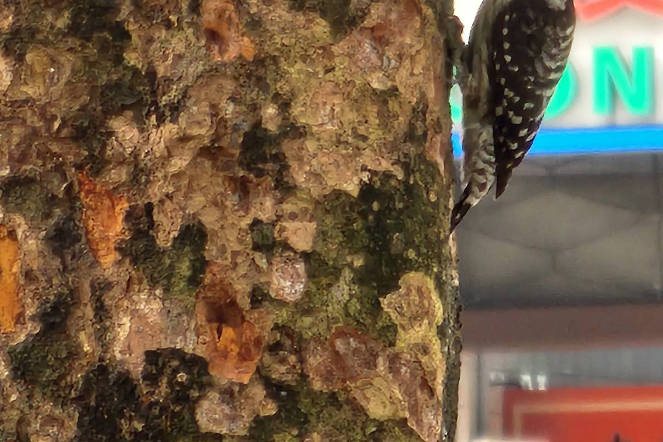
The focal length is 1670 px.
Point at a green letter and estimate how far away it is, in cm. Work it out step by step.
Position in the image: (623, 80)
Edges: (603, 46), (644, 115)
Size in the image = √((644 - 603)² + (115 - 46)²) = 80 px
True size ≈ 21.8 cm
Distance = focal length · true size / size in the image = 1670 · 21.8 / 80 = 455.1 cm
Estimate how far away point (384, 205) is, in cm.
203.8
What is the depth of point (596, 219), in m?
4.651
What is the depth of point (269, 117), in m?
2.008
